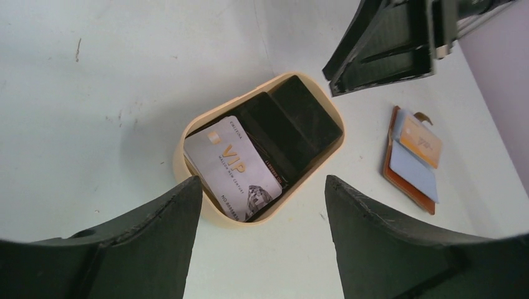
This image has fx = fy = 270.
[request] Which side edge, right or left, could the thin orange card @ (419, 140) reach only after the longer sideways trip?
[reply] left
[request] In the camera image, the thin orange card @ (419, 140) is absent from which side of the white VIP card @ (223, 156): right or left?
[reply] left
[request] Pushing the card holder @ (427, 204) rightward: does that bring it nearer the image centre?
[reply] no
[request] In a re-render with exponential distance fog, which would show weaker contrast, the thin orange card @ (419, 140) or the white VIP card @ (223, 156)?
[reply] the thin orange card
